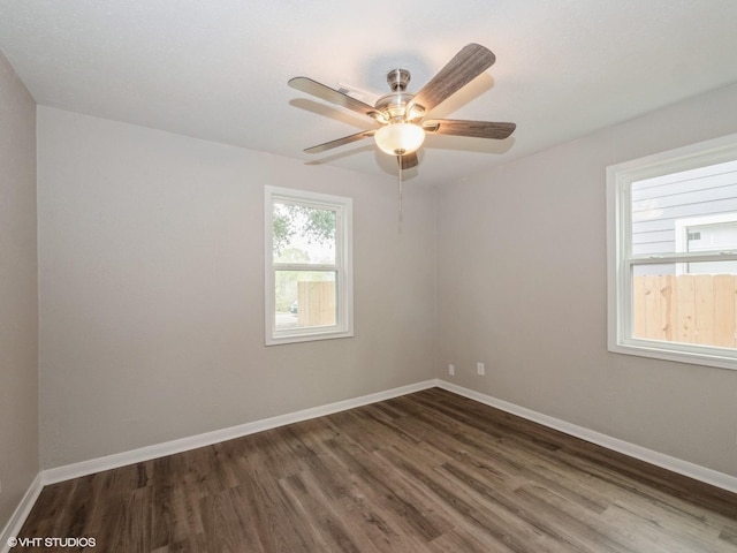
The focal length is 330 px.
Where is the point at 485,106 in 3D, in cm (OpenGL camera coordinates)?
(81, 118, -232)

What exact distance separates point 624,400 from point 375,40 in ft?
10.0

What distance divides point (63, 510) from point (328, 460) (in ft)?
5.33

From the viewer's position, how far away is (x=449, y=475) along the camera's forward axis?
2.35 m

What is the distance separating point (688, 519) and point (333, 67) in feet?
10.7

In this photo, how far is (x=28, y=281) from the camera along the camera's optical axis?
2.10 m

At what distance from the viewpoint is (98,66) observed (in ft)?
6.19

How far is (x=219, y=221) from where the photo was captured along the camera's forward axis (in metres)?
2.93

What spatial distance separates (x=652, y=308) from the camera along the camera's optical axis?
8.43 ft

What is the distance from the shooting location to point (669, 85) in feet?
6.93

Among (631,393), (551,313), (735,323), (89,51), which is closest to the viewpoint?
(89,51)

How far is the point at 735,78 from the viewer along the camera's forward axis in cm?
206

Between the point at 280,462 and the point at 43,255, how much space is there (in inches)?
87.1

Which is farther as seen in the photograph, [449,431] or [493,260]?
[493,260]

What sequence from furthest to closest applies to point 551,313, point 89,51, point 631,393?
point 551,313
point 631,393
point 89,51

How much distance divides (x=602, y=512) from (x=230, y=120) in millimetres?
3560

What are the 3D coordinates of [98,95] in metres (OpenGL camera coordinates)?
(-1.75, 1.18, -2.17)

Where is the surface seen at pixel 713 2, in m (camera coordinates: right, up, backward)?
(1.53, 1.21, -1.48)

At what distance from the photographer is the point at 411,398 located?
3896 mm

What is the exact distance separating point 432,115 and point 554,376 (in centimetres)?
252

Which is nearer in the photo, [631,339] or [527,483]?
[527,483]

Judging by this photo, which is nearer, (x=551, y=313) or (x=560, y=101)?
(x=560, y=101)

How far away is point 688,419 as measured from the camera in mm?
2299
